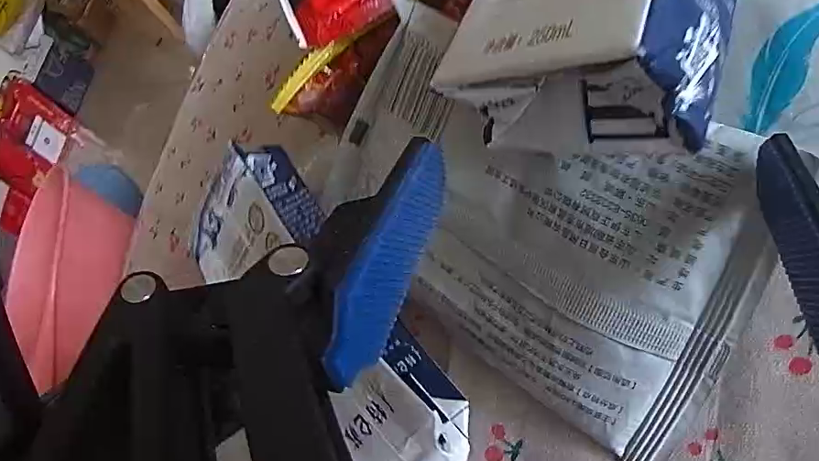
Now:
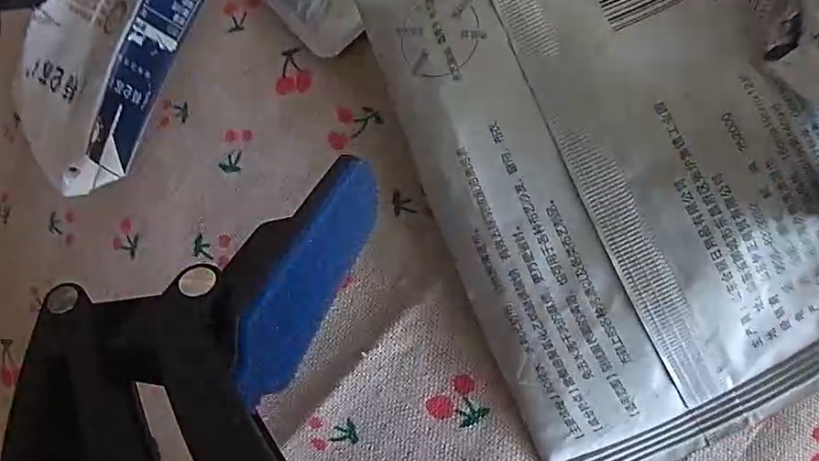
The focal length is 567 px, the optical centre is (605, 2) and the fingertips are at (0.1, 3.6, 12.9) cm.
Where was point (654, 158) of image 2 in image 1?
[506, 205]
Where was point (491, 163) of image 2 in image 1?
[438, 275]
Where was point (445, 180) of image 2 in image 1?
[426, 302]
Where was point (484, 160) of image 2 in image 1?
[434, 275]
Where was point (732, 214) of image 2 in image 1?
[574, 208]
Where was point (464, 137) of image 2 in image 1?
[418, 270]
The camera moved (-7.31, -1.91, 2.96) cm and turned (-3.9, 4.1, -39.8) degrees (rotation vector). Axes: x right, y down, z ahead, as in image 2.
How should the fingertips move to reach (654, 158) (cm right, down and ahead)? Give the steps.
In image 1: (506, 205)
Lens distortion: small
Without the rotation = (506, 205) rotated by (3.9, -4.1, 39.8) degrees = (373, 46)
Shift in x = 373 - 654 = -281 px
Pixels from centre = 373 - 605 = -232 px
Depth = (focal length * move right - pixels from centre * move ahead) / shift = (567 * (-7.31) - (-232) * 2.96) / (-281) = (-4144.77 - (-686.72)) / (-281) = -3458.05 / (-281) = 12.3 cm
Right of the camera = (x - centre x) * depth / focal length = (654 - 605) * 12.3 / 567 = 1.1 cm
Down from the camera = (y - centre y) * depth / focal length = (158 - 2) * 12.3 / 567 = 3.4 cm
Offset = (right, down, depth) - fingertips = (1.1, 3.4, 12.3) - (0.1, 3.6, 12.9) = (1.0, -0.2, -0.6) cm
Between the fingers? yes
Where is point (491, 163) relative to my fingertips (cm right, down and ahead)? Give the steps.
In image 1: (438, 275)
Lens distortion: too large to triangulate
Depth: about 11.7 cm
Right of the camera: about -2.5 cm
Down from the camera: about 3.5 cm
Offset = (right, down, depth) - fingertips = (-2.5, 3.5, 11.7) - (0.1, 3.6, 12.9) = (-2.6, -0.1, -1.2) cm
Between the fingers? maybe
